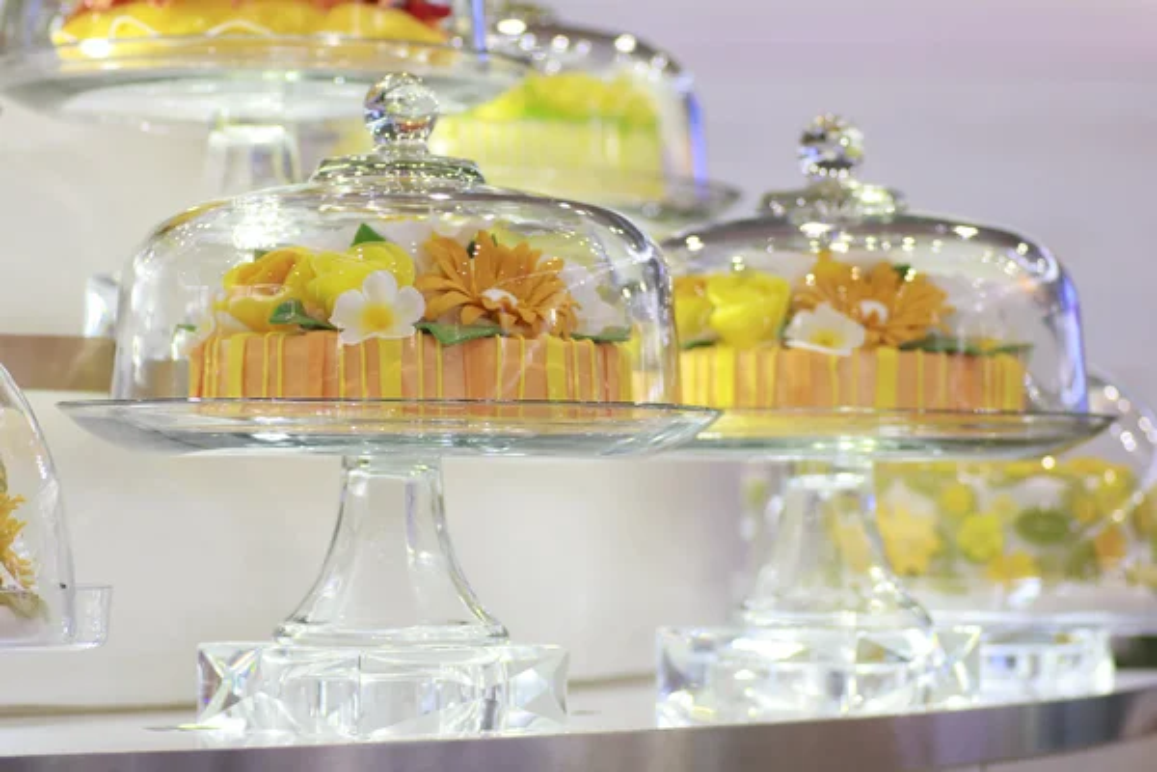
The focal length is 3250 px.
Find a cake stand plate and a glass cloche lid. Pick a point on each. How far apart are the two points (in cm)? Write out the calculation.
Cake stand plate: at (390, 423), depth ≈ 148.2 cm
Glass cloche lid: at (396, 288), depth ≈ 150.4 cm
Offset in the image plane ≈ 6.2 cm
Depth offset = 150.4 - 148.2 = 2.2 cm
Total distance = √(offset in the image plane² + depth offset²) = √(6.2² + 2.2²) = 6.6 cm
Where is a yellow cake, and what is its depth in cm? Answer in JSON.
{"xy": [411, 327], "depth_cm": 149.8}
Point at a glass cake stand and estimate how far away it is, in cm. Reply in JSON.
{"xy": [386, 562], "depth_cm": 158.5}
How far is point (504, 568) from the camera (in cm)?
189.5
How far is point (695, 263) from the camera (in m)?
1.840
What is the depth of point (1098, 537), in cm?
218.1
